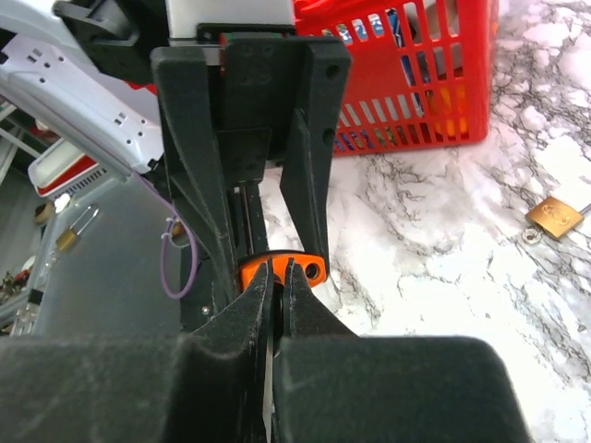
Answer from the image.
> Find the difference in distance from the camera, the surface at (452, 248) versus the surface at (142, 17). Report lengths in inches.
6.0
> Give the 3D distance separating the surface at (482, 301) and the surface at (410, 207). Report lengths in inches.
5.5
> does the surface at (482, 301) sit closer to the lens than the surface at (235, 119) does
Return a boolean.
false
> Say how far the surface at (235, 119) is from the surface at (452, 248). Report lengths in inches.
11.4
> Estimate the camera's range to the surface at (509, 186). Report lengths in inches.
15.4
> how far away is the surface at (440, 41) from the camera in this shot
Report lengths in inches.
12.3
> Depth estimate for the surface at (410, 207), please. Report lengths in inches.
17.3
